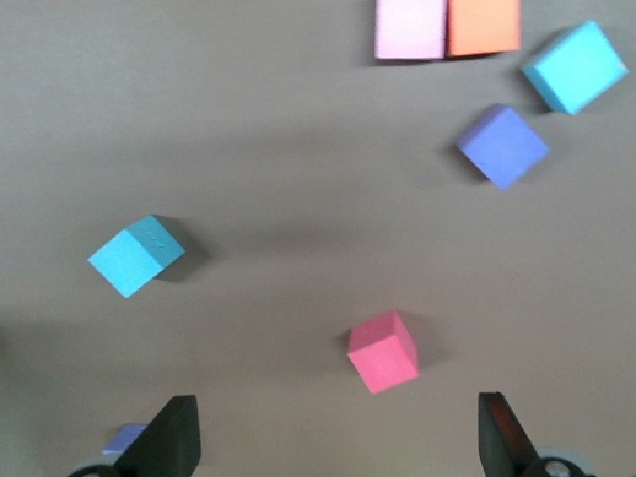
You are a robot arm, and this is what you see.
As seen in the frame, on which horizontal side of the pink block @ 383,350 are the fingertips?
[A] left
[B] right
[A] left
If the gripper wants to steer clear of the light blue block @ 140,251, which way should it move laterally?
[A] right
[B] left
[A] right
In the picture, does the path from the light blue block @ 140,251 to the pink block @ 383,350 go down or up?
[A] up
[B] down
[B] down
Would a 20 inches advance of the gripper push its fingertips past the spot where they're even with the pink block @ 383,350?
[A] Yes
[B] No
[A] Yes
